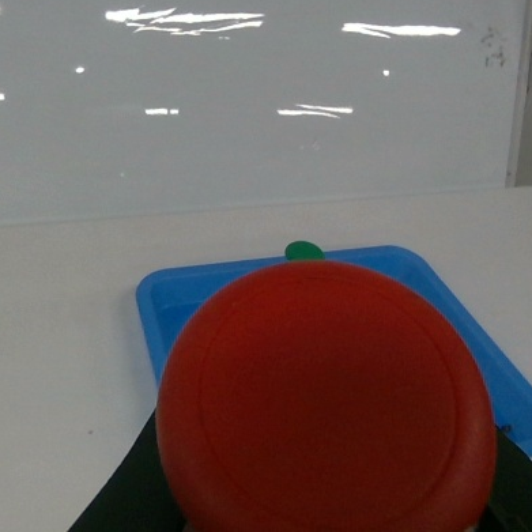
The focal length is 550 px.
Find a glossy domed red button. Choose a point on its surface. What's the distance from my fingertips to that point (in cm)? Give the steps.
Where the fingertips would meet: pixel (298, 341), depth ≈ 10.0 cm
Glossy domed red button: pixel (324, 403), depth ≈ 6.2 cm
Forward = object depth - fingertip depth = 6.2 - 10.0 = -3.8 cm
Right of the fingertips ≈ 0.0 cm
Down from the fingertips ≈ -0.1 cm
Straight-line distance = sqrt(forward^2 + right^2 + down^2) = sqrt((-3.8)^2 + 0.0^2 + (-0.1)^2) = 3.8 cm
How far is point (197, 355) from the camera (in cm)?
6.6
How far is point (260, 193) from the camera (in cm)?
72.1
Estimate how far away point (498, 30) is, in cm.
82.7
